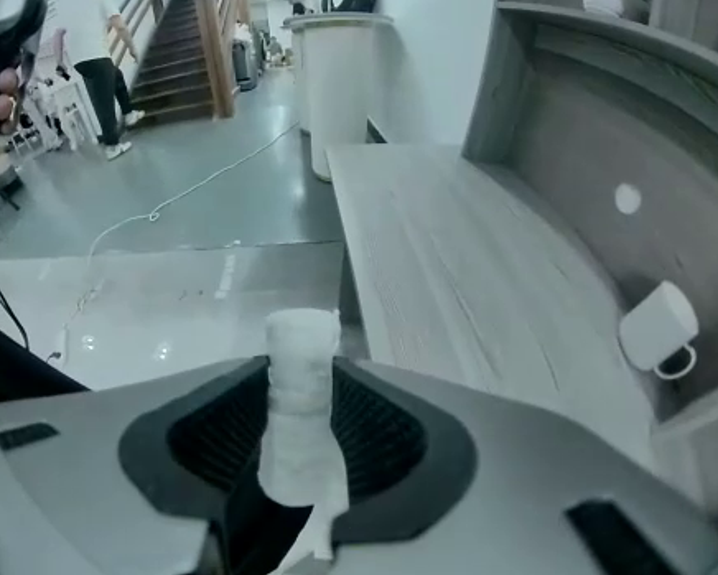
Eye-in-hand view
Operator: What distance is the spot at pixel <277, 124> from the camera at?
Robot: Approx. 167.1 centimeters
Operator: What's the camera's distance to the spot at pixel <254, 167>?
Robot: Approx. 124.1 centimeters
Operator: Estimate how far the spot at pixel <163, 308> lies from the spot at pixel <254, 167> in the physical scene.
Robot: Approx. 93.7 centimeters
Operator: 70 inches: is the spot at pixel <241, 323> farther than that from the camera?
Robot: No
